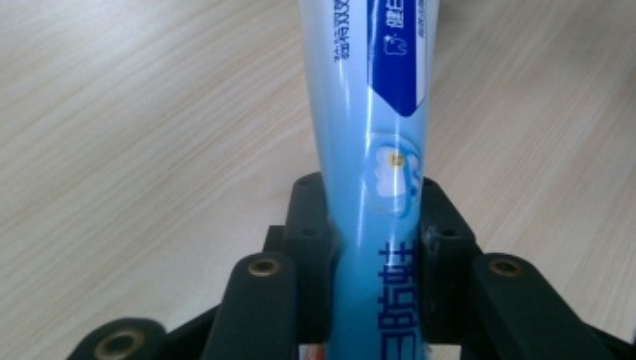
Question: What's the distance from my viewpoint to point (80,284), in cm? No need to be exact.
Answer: 18

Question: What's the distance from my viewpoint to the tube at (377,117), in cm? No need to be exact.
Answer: 8

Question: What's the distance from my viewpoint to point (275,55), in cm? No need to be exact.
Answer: 25

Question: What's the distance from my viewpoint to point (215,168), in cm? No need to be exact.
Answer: 21

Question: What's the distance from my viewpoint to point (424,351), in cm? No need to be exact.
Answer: 8

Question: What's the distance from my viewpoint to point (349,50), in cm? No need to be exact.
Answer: 8

